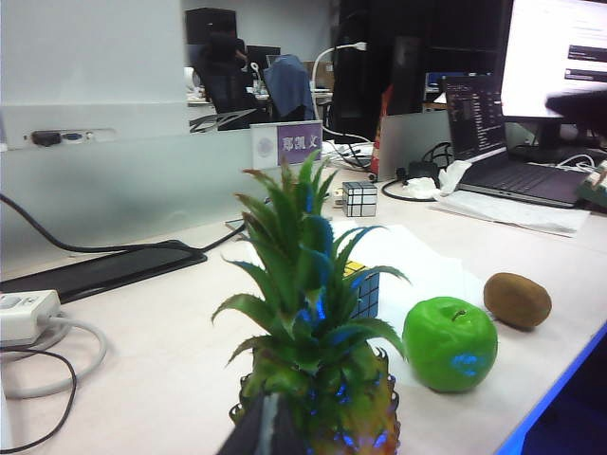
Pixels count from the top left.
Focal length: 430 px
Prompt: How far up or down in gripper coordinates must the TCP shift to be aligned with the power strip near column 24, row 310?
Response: 191mm down

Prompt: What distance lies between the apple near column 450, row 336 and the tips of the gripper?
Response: 292mm

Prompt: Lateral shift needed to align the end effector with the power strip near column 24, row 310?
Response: 269mm to the left

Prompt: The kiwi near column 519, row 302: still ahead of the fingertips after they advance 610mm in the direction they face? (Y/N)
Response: N

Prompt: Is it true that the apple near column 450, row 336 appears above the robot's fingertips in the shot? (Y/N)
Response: Y

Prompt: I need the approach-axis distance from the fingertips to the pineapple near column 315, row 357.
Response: 83mm

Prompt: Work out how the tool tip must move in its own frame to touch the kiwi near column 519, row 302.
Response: 229mm to the right, 216mm down and 306mm forward

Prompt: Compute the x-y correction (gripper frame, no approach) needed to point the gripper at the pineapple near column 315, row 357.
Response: 10mm to the right and 72mm down

